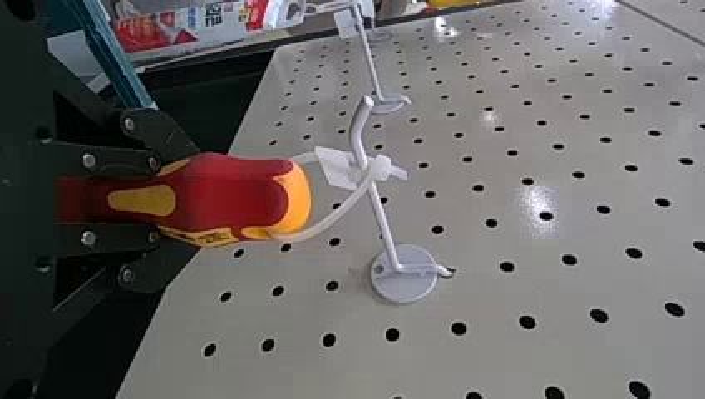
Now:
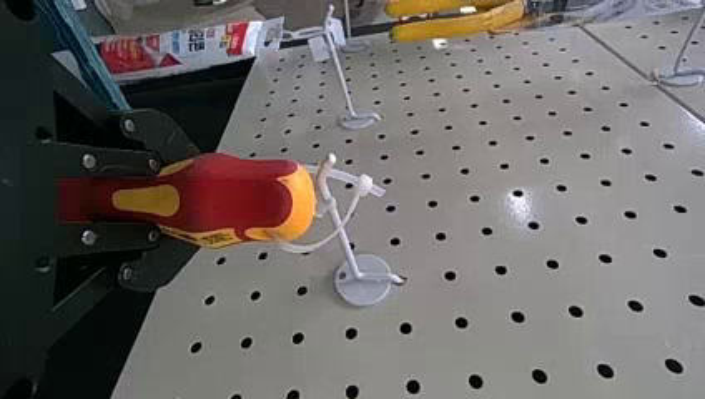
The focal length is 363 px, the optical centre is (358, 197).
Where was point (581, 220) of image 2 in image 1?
[661, 202]
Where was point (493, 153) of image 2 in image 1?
[542, 133]
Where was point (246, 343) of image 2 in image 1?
[268, 345]
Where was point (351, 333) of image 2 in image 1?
[392, 334]
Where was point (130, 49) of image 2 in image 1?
[143, 25]
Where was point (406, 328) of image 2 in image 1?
[459, 328]
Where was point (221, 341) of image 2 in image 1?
[239, 343]
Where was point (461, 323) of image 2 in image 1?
[527, 322]
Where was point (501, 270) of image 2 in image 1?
[569, 259]
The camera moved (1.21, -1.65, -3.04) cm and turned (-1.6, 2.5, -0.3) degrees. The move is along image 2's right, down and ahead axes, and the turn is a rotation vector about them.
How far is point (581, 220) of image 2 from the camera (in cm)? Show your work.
Same point in image 1: (661, 202)
Lens distortion: small
With the camera's turn undone = (661, 202) rotated by (1.6, -2.5, 0.3) degrees = (635, 193)
Shift in x = 635 - 581 = 54 px
Pixels from centre = 635 - 358 = 277 px
Depth = (focal length * move right - pixels from centre * move ahead) / shift = (363 * 1.21 - 277 * (-3.04)) / 54 = (439.23 - (-842.08)) / 54 = 1281.31 / 54 = 23.7 cm
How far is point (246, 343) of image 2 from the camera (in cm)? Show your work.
Same point in image 1: (268, 345)
Lens distortion: small
With the camera's turn undone = (268, 345) rotated by (1.6, -2.5, 0.3) degrees = (251, 334)
Shift in y = 334 - 343 = -9 px, too small to triangulate
Estimated depth ~ 20.6 cm
